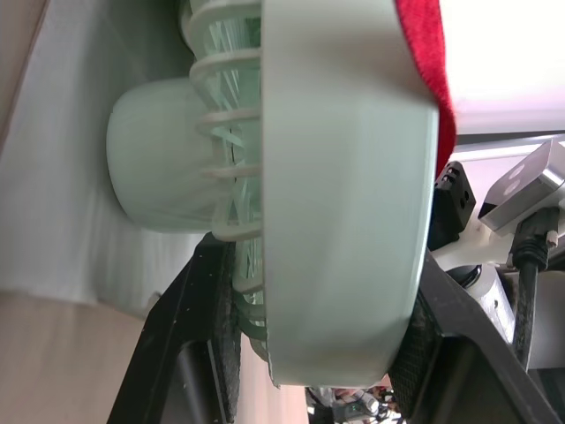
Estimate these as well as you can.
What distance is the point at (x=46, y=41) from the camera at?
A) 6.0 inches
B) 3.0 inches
B

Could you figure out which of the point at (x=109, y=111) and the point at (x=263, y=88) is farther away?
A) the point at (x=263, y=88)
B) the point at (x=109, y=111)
B

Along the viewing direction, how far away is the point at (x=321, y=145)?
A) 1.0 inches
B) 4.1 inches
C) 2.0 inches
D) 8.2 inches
C

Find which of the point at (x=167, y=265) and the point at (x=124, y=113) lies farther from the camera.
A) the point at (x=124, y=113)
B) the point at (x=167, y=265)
B

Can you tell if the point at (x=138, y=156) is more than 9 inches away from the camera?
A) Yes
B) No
B

